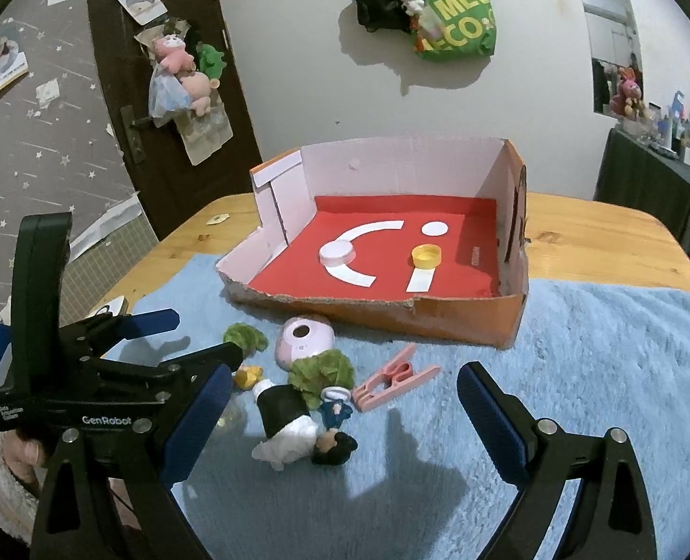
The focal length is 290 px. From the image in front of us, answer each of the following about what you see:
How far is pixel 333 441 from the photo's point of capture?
6.05 inches

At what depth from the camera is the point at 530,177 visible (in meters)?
1.079

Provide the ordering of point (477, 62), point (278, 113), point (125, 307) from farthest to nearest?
point (278, 113), point (477, 62), point (125, 307)

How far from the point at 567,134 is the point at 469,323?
1291 mm

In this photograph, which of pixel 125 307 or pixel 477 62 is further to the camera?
pixel 477 62

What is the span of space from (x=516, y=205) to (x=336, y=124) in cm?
130.2

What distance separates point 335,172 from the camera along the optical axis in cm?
38.8

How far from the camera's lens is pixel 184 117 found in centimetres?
102.8

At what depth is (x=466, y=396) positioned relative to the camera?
101 millimetres

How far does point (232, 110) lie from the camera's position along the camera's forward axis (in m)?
1.311

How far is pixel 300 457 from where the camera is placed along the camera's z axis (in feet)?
0.535

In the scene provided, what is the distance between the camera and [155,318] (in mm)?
203

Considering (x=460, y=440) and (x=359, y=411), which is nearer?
(x=460, y=440)

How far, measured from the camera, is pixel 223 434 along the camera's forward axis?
18.3 cm

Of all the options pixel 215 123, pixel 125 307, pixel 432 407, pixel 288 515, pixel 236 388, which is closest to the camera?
pixel 288 515

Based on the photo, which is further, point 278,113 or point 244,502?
point 278,113

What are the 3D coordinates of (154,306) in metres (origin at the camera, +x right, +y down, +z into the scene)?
(-0.254, 0.035, 0.327)

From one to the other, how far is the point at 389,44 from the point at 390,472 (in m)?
1.402

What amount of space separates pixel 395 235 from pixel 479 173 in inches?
5.19

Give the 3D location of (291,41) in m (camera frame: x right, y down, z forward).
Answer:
(-0.260, -1.179, 1.062)

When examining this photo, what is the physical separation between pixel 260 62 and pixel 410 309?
1.622m

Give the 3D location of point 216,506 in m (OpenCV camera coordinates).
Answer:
(-0.086, 0.152, 0.137)

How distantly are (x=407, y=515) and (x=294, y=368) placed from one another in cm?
12.2
